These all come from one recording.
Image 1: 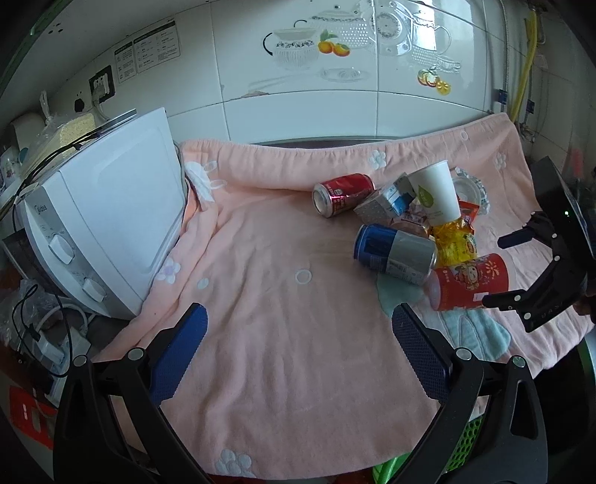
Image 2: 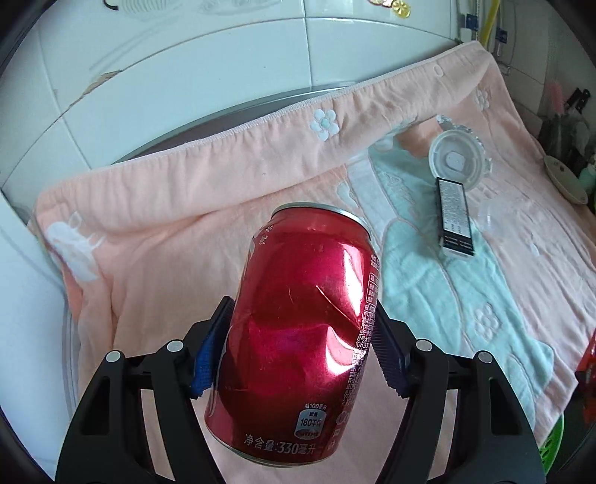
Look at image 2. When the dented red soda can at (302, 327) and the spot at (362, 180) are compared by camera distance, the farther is the spot at (362, 180).
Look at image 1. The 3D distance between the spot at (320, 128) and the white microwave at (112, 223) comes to 17 inches.
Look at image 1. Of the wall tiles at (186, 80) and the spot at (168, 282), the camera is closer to the spot at (168, 282).
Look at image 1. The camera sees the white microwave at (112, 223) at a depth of 9 inches.
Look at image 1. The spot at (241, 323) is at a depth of 11 inches.
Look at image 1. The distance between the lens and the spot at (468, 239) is 10 inches.
